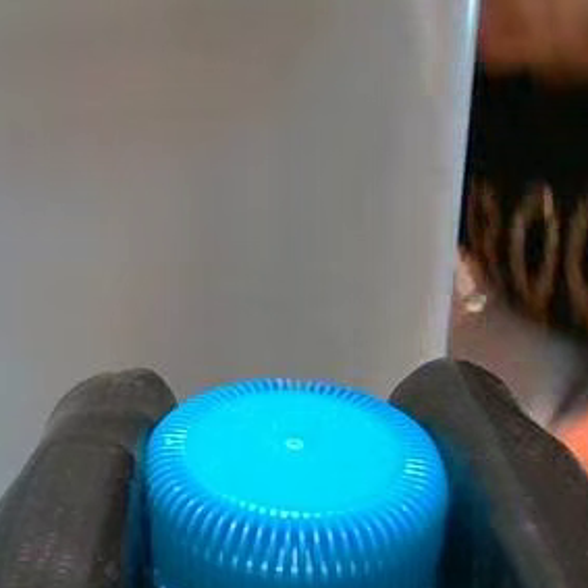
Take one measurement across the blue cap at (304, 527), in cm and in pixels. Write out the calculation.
Real size ≈ 2.5 cm
Opposite edges: (150, 527), (441, 527)
Size in pixels = 441 - 150 = 291 px
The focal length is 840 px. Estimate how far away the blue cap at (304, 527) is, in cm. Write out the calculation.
Distance from the camera = focal length · real size / size in pixels = 840 · 2.5 / 291 = 7.2 cm
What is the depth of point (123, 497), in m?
0.069
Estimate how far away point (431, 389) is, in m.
0.090
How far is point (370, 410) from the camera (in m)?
0.084
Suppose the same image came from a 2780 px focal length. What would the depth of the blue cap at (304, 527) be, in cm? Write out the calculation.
Distance from the camera = focal length · real size / size in pixels = 2780 · 2.5 / 291 = 23.9 cm
